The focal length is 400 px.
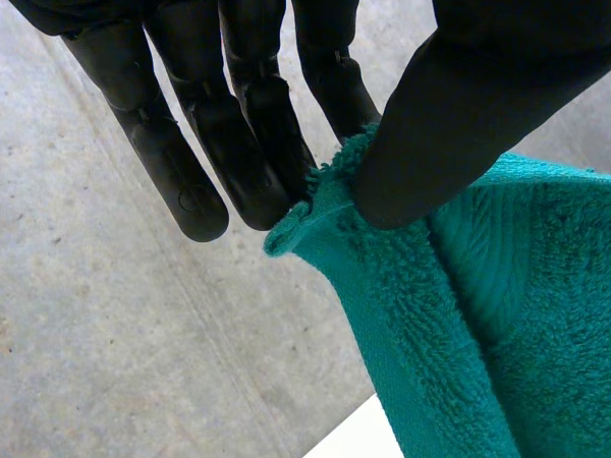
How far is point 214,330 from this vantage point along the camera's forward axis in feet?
2.120

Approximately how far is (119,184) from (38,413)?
1.135 feet

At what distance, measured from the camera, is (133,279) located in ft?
2.037

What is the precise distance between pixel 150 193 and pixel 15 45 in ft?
1.039

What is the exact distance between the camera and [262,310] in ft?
2.249

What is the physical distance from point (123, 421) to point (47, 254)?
0.266m

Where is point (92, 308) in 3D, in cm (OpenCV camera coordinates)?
(-31.5, 11.8, 58.7)

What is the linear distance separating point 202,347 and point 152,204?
24.8cm

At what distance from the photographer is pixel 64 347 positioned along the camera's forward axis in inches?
22.10

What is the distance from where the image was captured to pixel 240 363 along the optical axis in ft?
2.126

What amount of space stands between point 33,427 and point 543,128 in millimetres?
1332

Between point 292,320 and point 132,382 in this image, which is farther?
point 292,320

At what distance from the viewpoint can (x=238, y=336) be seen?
65.9cm

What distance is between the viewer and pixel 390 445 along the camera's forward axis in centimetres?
53.5

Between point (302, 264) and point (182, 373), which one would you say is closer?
point (182, 373)

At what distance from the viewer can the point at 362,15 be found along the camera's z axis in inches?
38.48

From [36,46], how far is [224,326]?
554 mm

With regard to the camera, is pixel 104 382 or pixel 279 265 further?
pixel 279 265

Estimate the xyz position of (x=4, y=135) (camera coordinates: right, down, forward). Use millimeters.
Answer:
(-454, -141, 605)

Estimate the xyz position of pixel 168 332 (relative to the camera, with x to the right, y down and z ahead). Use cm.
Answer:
(-21.3, 16.1, 61.9)

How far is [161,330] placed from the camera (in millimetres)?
616
